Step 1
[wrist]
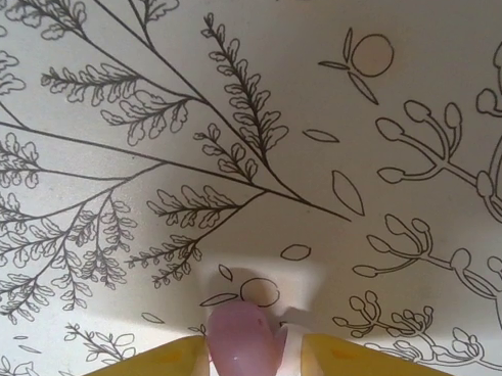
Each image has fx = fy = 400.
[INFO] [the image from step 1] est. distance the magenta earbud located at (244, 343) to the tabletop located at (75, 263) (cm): 4.2
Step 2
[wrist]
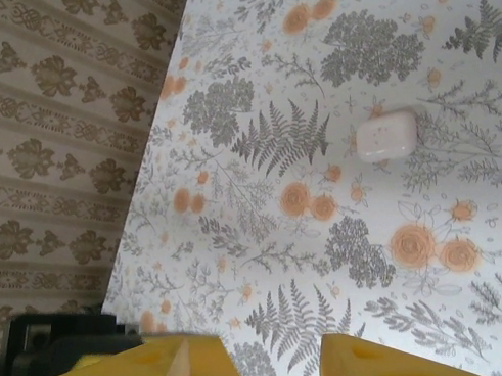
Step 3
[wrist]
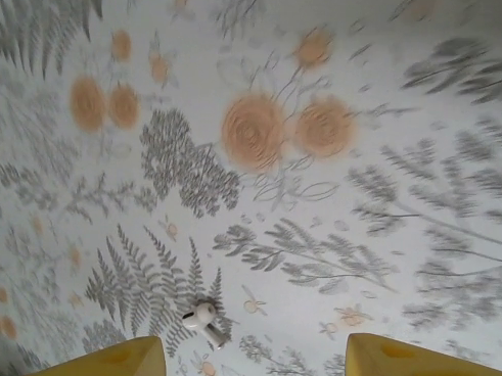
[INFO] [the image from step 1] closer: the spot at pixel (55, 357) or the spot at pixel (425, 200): spot at pixel (425, 200)
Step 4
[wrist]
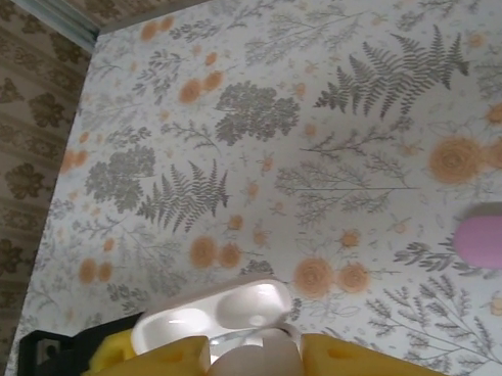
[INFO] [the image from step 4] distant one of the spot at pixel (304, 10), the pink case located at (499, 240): spot at pixel (304, 10)
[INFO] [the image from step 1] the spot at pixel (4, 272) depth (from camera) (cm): 9.3
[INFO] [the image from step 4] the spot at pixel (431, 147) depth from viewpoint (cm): 37.7
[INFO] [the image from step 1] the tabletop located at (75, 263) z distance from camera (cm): 9.0
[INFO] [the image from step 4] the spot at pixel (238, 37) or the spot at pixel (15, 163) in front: spot at pixel (238, 37)
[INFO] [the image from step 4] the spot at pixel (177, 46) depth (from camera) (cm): 62.8
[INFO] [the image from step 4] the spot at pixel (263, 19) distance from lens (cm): 54.5
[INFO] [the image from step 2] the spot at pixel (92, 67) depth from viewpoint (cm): 70.3
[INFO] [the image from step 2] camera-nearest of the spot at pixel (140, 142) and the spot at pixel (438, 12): spot at pixel (438, 12)
